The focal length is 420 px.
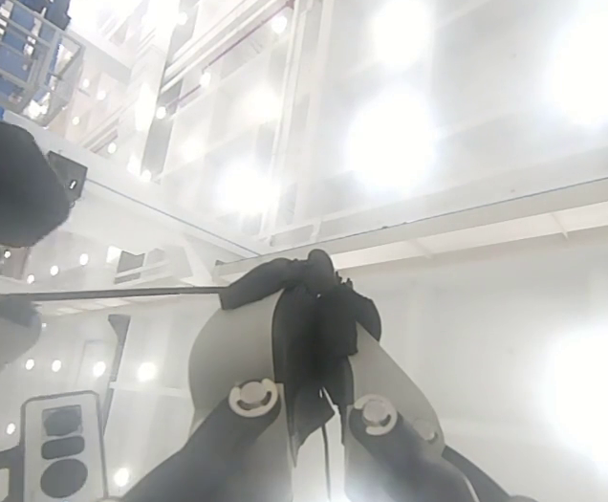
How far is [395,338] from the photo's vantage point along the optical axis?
645.0 centimetres

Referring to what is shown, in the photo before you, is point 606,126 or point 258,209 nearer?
point 606,126

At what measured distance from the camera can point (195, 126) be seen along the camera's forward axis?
9.911m

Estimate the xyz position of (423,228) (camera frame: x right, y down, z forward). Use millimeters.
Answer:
(1681, -260, 5920)

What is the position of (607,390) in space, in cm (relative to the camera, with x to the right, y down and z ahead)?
(339.5, 158.1, 440.2)

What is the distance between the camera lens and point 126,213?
7.654 m

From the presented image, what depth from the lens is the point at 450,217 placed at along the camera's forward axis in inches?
223.59

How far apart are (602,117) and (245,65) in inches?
290.13

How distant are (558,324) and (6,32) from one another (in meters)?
7.368

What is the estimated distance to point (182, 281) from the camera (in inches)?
347.96

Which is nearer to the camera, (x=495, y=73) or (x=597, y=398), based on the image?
(x=597, y=398)

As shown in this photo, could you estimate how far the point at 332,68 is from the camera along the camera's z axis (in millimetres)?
8966

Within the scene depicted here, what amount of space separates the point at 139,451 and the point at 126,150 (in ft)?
21.143

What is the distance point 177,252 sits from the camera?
865.1cm

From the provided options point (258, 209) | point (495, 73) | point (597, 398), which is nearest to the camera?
point (597, 398)

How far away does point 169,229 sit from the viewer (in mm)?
8288

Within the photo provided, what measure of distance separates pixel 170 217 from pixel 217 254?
142.0cm
